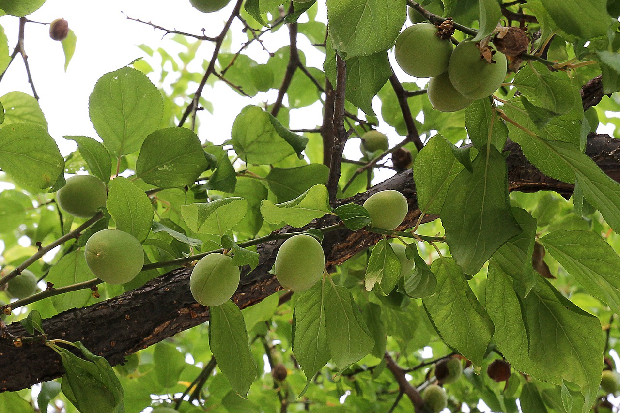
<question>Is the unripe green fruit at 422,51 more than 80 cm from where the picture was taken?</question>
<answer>No</answer>
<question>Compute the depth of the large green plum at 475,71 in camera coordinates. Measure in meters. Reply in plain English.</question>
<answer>From where the picture was taken, the large green plum at 475,71 is about 0.405 m away.</answer>
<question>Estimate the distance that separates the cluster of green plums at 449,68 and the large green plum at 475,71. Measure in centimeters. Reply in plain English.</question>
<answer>distance from the cluster of green plums at 449,68 to the large green plum at 475,71 is roughly 2.2 cm</answer>
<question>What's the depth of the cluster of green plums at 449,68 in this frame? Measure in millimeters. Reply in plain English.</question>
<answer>The estimated depth of the cluster of green plums at 449,68 from the camera is 423 mm.</answer>
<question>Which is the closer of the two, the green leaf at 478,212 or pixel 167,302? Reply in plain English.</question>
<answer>Out of the green leaf at 478,212 and pixel 167,302, closest to the camera is the green leaf at 478,212.</answer>
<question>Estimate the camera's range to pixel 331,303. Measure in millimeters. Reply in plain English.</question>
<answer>The camera is separated from pixel 331,303 by 502 mm.</answer>
